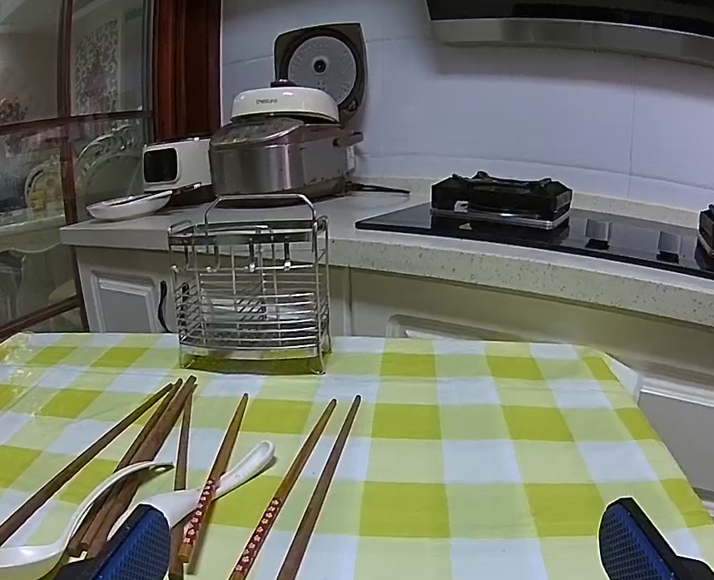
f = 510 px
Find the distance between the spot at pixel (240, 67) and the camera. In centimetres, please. 142.9 cm.
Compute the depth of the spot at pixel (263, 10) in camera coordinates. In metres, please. 1.339 m.
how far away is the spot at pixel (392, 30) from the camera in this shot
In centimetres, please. 117.2 cm.
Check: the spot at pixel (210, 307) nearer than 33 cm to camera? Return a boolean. False
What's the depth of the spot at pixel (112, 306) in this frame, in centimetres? 107.0 cm.
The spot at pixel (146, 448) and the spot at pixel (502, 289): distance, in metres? 0.437 m.
